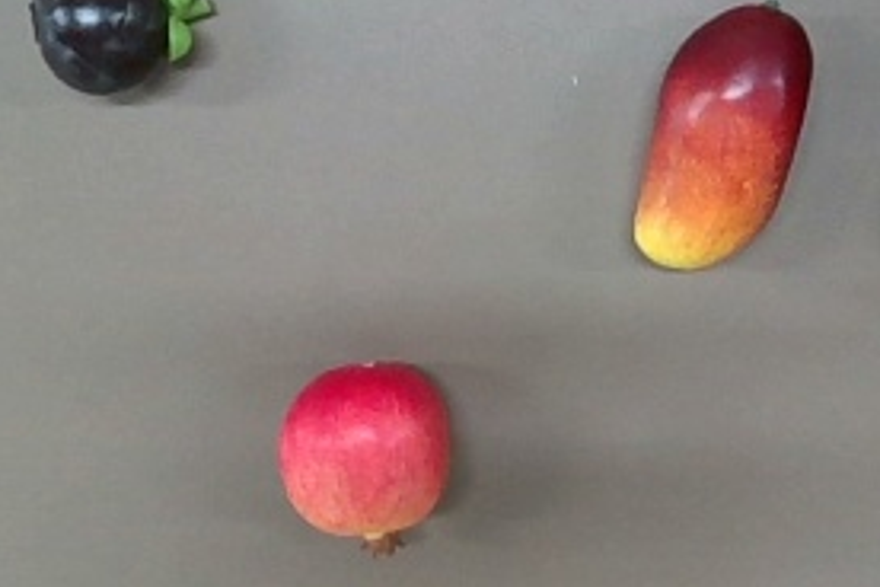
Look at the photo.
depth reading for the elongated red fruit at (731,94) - 52 centimetres
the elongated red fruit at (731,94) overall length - 12 centimetres
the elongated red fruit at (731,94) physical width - 6 centimetres
